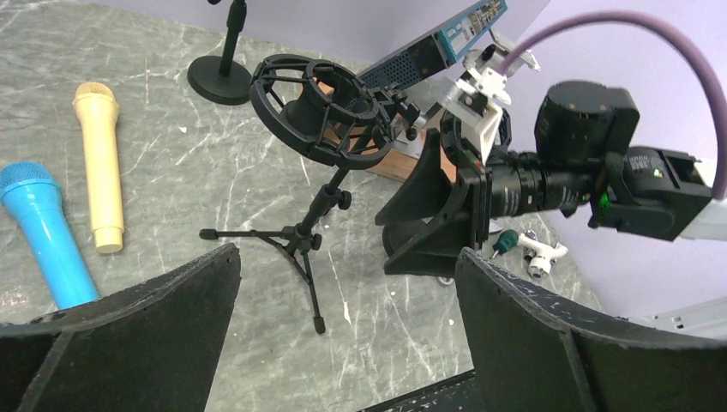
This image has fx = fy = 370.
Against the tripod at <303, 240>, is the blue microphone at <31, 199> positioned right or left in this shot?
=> Left.
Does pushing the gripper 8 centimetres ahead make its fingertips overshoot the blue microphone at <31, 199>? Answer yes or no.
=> No.
